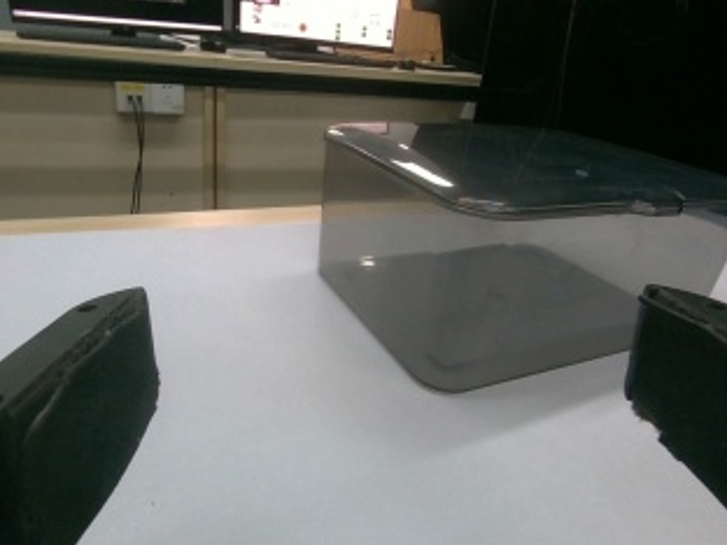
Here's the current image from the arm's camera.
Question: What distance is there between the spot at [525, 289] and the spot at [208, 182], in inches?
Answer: The distance is about 55.0 inches.

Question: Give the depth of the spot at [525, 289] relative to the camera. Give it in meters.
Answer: Around 0.242 meters.

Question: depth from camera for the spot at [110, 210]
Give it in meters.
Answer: It's 1.378 meters away.

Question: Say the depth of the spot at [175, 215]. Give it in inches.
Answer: Looks like 19.1 inches.

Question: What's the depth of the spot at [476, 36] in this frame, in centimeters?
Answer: 180.4 centimeters.

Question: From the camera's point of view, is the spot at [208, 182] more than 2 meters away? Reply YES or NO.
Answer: NO.

